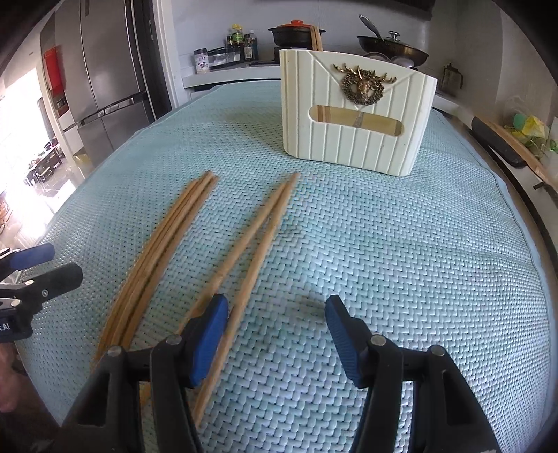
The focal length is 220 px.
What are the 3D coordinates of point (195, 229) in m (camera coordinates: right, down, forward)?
(-0.067, -0.010, 0.172)

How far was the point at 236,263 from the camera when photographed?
0.487 feet

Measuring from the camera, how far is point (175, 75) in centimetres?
56.1

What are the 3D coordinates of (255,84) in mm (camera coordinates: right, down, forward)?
(-65, -493, 542)

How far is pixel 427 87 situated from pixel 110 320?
32.9cm

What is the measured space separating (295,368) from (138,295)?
120mm

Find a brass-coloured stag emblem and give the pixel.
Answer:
(362, 85)

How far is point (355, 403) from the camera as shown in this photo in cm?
8.7

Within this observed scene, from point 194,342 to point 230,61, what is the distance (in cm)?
108.0

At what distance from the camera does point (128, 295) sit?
13.0 centimetres

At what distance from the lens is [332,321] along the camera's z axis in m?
0.105

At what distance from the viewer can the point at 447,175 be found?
0.221 metres

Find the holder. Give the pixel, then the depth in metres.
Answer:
(352,118), 0.174 metres

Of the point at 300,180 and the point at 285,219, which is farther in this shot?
the point at 300,180

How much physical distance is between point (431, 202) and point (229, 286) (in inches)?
8.32

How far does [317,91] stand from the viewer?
0.163 metres

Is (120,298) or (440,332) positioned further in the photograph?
(120,298)

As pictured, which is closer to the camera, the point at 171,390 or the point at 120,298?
the point at 171,390

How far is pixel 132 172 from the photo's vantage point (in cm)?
25.2
